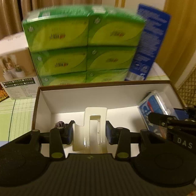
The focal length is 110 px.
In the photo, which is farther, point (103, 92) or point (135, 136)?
point (103, 92)

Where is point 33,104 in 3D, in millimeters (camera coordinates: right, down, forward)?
(-201, 22, 312)

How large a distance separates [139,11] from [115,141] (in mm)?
296

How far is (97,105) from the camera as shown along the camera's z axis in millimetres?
302

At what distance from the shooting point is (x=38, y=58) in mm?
223

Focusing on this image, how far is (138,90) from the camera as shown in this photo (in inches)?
10.98

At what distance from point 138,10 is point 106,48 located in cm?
14.3

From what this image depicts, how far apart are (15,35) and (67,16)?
0.626 ft

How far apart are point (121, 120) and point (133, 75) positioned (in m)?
0.167

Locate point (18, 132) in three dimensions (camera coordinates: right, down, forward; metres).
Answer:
(-0.225, 0.102, 0.252)

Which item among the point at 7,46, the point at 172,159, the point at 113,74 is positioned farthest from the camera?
the point at 113,74

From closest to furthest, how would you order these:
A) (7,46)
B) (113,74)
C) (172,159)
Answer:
(172,159) → (7,46) → (113,74)

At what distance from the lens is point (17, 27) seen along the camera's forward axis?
72.6cm

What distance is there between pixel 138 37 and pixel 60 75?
228mm

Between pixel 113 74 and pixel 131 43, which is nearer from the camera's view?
pixel 131 43

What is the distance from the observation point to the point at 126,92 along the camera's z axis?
275mm

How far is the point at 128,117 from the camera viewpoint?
32.2 cm

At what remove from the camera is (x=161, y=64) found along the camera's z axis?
586mm

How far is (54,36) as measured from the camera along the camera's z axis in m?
0.190

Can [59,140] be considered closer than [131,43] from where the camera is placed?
Yes

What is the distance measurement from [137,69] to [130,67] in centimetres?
2.3

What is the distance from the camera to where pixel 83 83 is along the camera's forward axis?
229mm

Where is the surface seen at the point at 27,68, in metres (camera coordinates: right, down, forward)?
(-0.175, -0.073, 0.233)
